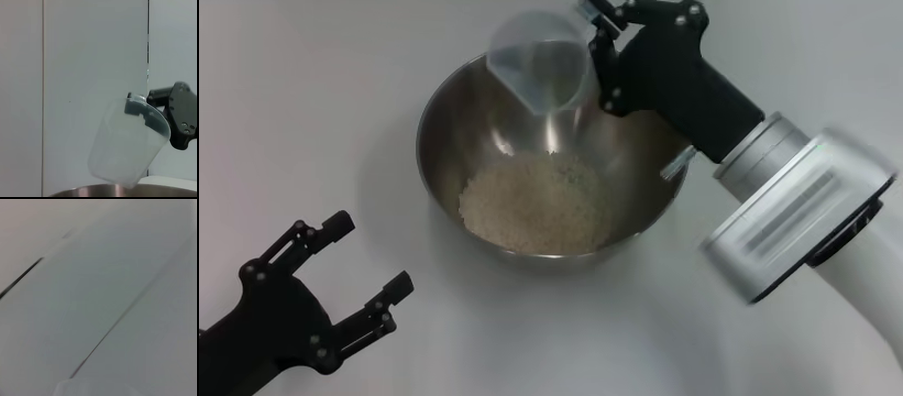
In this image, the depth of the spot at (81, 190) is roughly 41.8 centimeters.
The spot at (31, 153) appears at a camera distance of 63.0 centimeters.
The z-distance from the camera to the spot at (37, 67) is 64.3 centimeters.
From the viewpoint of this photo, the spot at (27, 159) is 62.2 centimeters away.
